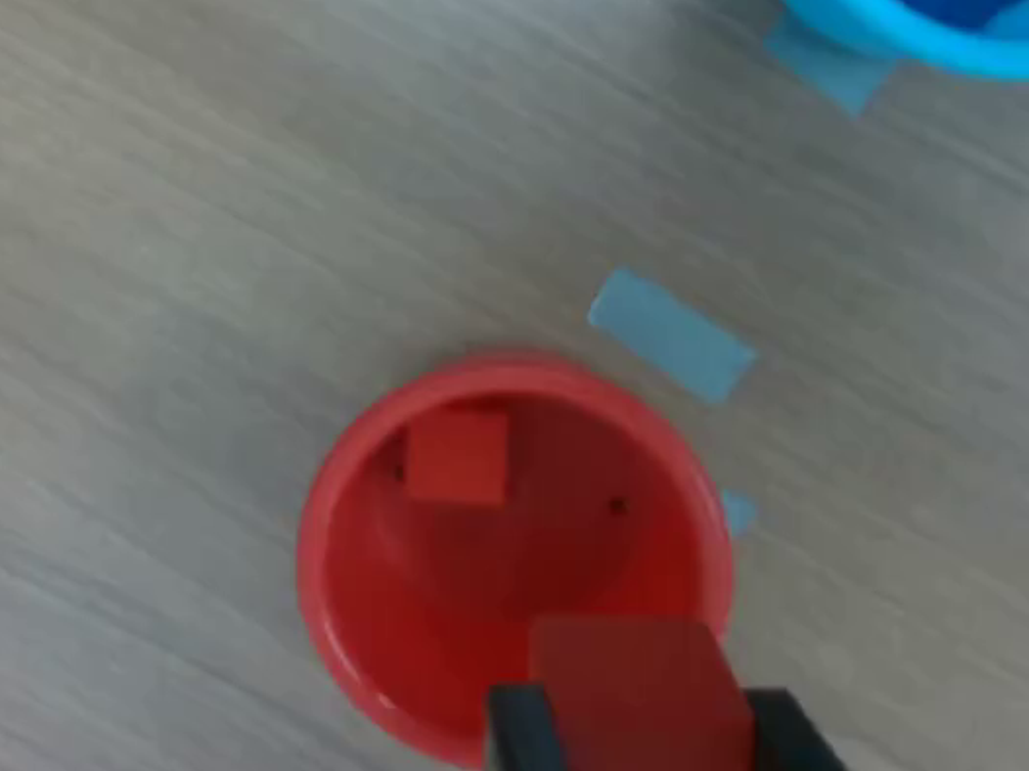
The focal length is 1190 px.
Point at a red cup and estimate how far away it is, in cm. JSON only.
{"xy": [423, 593], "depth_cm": 33.5}
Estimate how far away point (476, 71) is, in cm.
31.7
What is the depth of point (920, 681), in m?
0.335
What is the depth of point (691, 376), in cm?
32.6
